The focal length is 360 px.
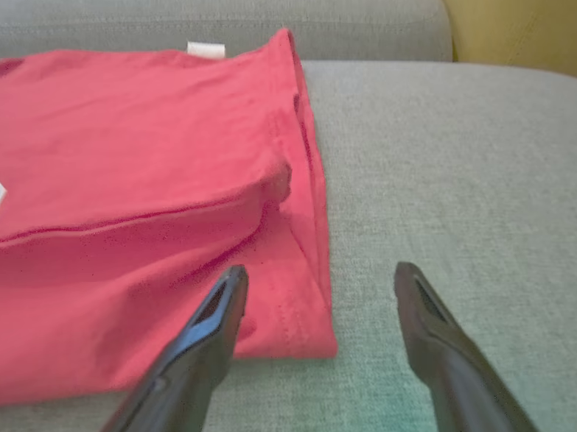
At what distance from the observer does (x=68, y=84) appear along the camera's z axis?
0.242m

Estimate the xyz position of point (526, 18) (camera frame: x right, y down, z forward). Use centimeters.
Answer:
(23.7, -19.8, 35.5)

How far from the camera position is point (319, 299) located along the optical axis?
0.421 feet

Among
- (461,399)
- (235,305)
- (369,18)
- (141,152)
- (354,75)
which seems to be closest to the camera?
(461,399)

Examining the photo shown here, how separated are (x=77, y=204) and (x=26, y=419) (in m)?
0.087

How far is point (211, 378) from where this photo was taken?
0.080 m

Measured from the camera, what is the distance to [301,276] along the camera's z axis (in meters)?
0.136

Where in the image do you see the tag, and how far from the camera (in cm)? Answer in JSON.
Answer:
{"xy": [206, 49], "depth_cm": 27.6}

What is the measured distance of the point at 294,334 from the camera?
11.9 cm

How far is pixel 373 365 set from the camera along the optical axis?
126 mm

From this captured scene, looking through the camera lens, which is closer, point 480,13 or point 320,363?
point 320,363

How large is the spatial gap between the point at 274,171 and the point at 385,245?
0.198ft

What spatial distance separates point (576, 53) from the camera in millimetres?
356

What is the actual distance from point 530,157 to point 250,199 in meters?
0.172

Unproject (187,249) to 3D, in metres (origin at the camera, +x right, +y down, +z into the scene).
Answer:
(-0.038, 0.013, 0.139)

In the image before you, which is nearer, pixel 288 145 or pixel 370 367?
pixel 370 367

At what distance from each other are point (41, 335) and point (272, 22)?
35.5 cm

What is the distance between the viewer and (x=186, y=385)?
0.072 m
